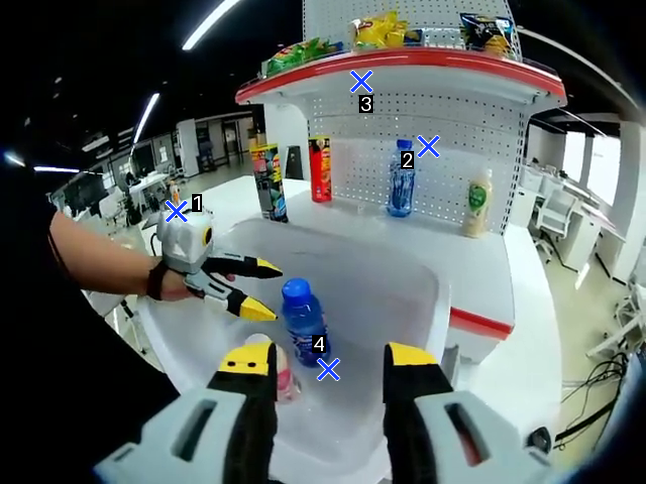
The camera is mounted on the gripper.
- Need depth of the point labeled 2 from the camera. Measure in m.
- 0.50 meters
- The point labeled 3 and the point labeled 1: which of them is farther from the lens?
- the point labeled 1
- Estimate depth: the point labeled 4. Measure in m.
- 0.36 meters
